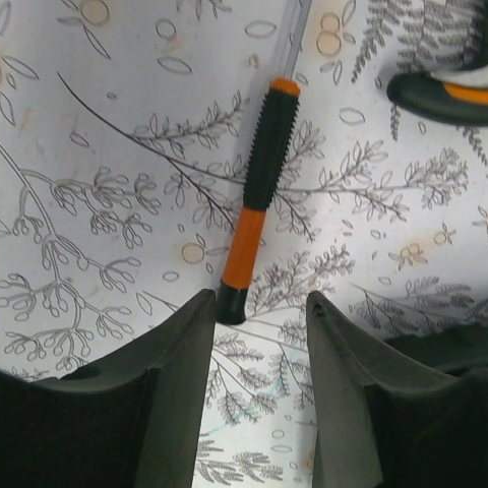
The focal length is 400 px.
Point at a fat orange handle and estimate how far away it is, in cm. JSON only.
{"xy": [432, 99], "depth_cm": 13.5}
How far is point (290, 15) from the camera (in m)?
0.13
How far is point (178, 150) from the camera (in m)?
0.14
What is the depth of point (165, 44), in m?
0.13
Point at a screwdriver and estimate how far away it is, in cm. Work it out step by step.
Position in the image: (273, 131)
Edges: (249, 157), (281, 166)
Apparent size = √((281 - 249)² + (166 - 157)²) = 33 px
Physical size ≈ 1.2 cm
Distance = focal length · physical size / apparent size = 400 · 1.2 / 33 = 14.5 cm
